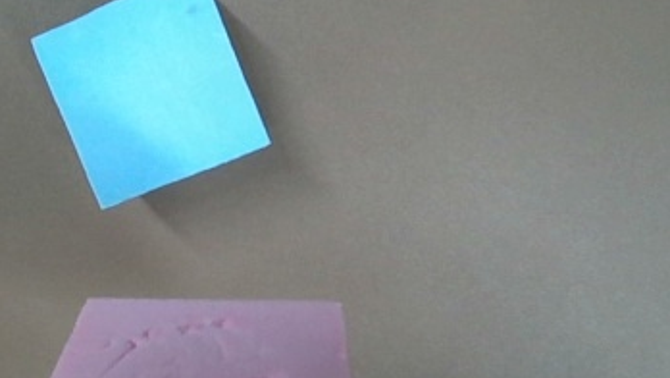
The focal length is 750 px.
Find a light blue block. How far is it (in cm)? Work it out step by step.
Pixel: (147, 81)
Edge pixels: (115, 2), (184, 176)
Apparent size = sqrt((184 - 115)**2 + (176 - 2)**2) = 187 px
Real size ~ 6.0 cm
Distance = focal length * real size / apparent size = 750 * 6.0 / 187 = 24.1 cm
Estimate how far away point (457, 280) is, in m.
0.310
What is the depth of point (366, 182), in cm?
30.4
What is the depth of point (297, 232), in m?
0.307
